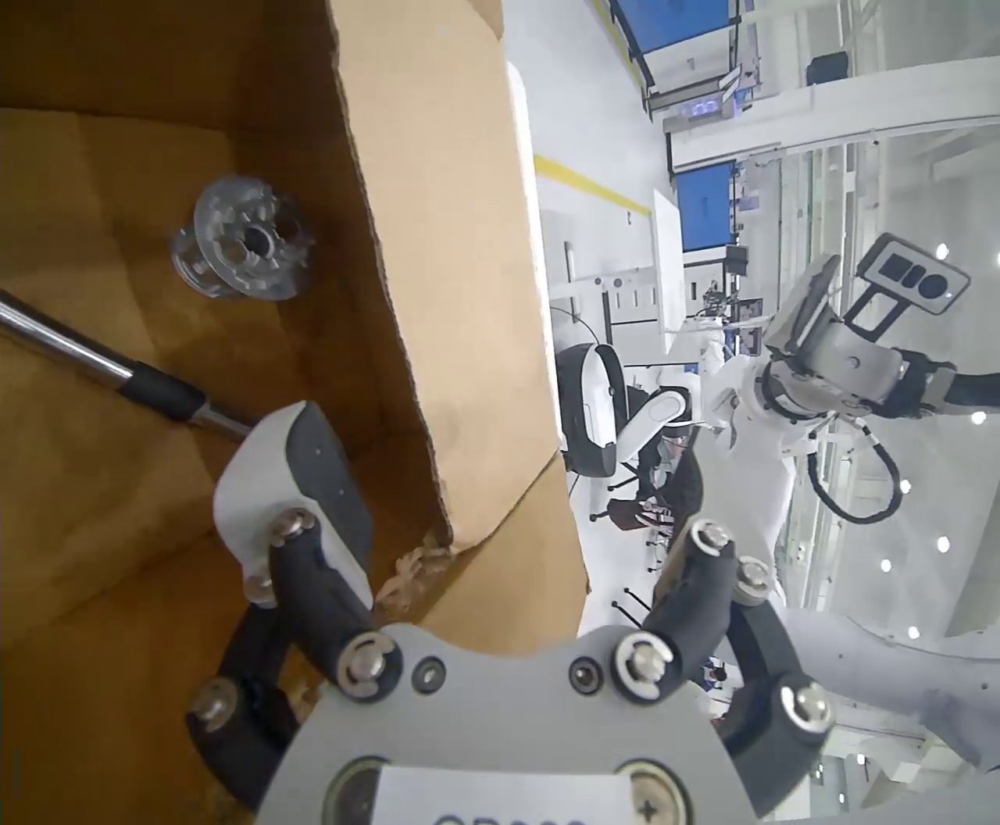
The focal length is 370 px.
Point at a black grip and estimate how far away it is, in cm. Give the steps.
Location: (151, 387)
Edge pixels: (154, 410), (171, 375)
Span in pixels = sqrt((171 - 154)**2 + (410 - 375)**2) = 39 px
Real span ~ 2.0 cm
Distance from the camera = focal length * real span / span in pixels = 370 * 2.0 / 39 = 19.0 cm
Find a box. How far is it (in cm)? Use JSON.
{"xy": [373, 110], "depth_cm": 10.7}
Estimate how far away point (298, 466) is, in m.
0.09
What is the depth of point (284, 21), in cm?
13.3
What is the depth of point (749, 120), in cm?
434.1
